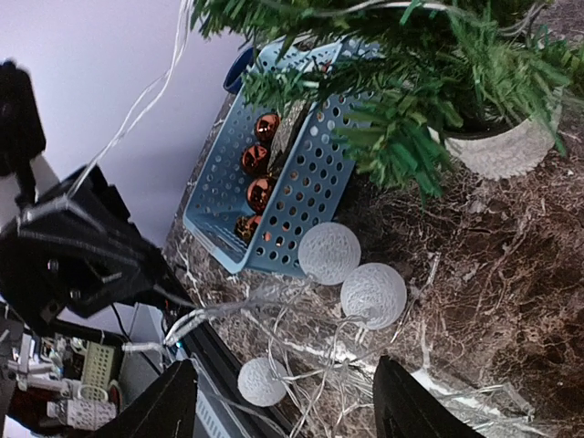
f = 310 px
Q1. The blue basket near (313, 180) right or left of gripper?
A1. right

Q2. If the white ball light near (260, 387) had to go to where the white woven ball near (329, 250) is, what would the move be in the camera's left/right, up/down and forward/back directions? Use inches. Positive means left and down and forward.
A2. -2.2, -5.3, -1.1

Q3. On screen, relative to the white woven ball, is the blue basket near (313, 180) up or down?
A3. up

